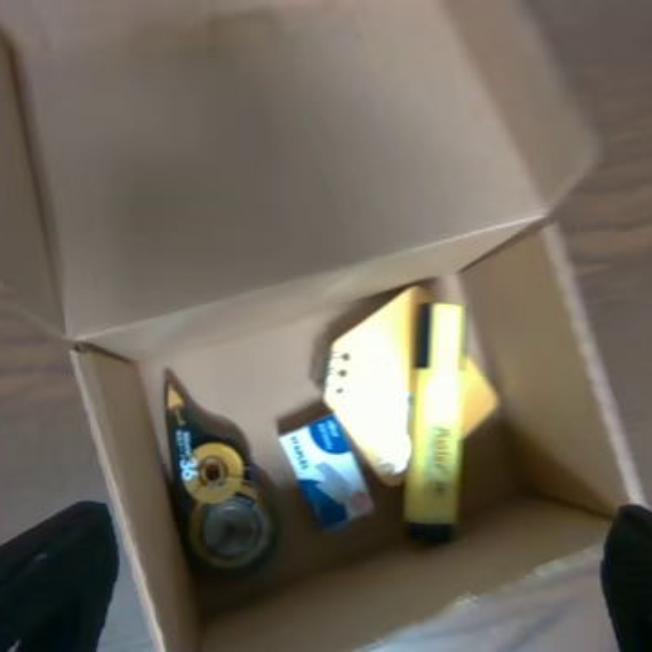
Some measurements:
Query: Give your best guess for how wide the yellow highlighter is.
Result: Around 0.024 m.
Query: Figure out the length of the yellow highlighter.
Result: Around 0.116 m.
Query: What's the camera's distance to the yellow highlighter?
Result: Around 0.293 m.
